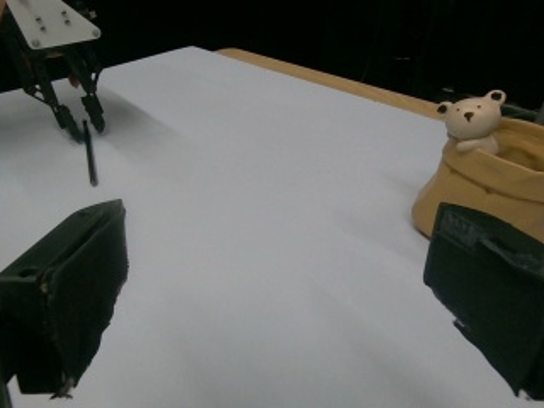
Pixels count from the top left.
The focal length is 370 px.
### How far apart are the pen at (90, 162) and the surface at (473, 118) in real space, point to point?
321 mm

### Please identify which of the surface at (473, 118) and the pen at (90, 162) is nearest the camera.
The surface at (473, 118)

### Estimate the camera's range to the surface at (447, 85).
2177 mm

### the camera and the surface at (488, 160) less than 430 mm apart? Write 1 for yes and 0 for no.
1

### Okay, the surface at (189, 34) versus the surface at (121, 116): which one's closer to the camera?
The surface at (121, 116)

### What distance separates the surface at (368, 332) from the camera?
218 mm

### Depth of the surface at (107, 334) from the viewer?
209 mm

